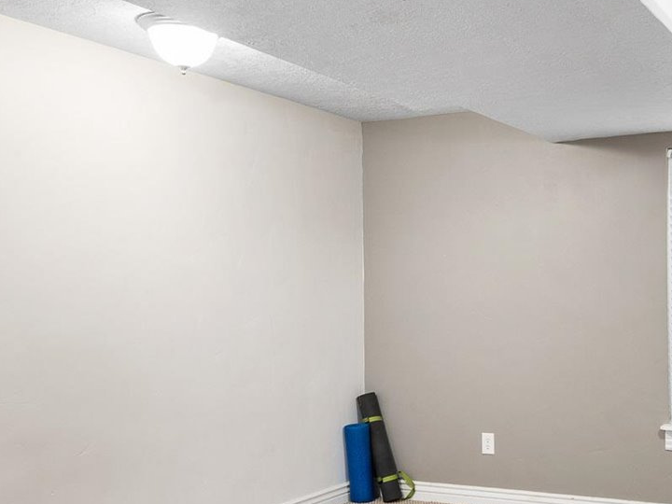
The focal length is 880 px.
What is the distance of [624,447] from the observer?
461cm

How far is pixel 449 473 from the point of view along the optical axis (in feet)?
17.2

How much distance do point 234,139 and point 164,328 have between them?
106cm

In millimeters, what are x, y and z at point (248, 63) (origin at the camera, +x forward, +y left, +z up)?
(4335, 380, 883)

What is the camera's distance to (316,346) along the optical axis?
5.23m

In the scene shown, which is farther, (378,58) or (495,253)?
(495,253)

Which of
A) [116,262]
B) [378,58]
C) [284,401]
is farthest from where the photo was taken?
[284,401]

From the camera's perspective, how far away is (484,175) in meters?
5.17

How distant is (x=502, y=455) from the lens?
5044 millimetres

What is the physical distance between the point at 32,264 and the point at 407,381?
2.37 m

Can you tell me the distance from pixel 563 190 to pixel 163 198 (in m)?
2.12

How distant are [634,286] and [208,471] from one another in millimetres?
2405

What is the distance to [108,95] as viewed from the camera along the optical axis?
4.18 metres

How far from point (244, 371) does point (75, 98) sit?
5.16 ft

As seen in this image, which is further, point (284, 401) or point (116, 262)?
point (284, 401)

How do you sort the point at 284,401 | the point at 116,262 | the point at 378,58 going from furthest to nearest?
the point at 284,401
the point at 116,262
the point at 378,58

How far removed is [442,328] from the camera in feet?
17.4

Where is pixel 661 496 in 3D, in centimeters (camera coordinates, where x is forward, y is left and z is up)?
(448, -174, -132)

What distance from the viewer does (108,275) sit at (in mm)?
4151

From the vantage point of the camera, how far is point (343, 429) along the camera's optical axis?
536 centimetres

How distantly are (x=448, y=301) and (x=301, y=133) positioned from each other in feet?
4.25

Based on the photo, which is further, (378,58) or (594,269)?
(594,269)

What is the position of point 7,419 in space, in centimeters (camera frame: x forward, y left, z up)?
(373, 123, -65)
